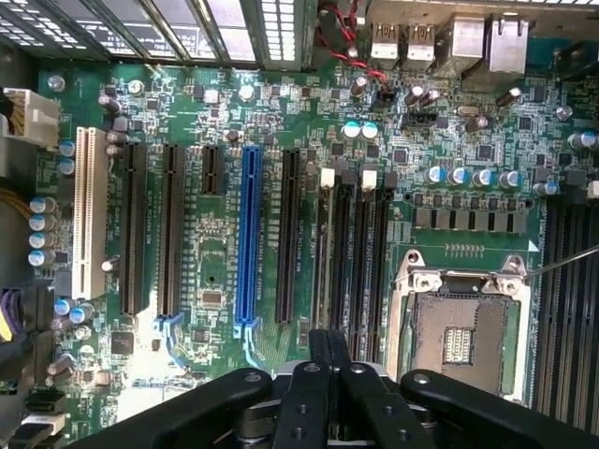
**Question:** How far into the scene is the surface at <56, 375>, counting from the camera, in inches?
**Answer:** 7.5 in.

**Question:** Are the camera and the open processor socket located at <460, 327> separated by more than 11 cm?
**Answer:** yes

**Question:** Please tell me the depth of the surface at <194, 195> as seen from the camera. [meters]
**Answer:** Roughly 0.196 m from the viewpoint.

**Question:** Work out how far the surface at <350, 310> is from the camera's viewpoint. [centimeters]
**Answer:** It's about 19.7 cm away.

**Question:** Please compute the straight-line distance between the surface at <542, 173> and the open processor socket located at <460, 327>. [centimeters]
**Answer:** Roughly 9.4 cm.

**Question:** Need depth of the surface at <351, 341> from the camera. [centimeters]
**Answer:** Roughly 19.7 cm.

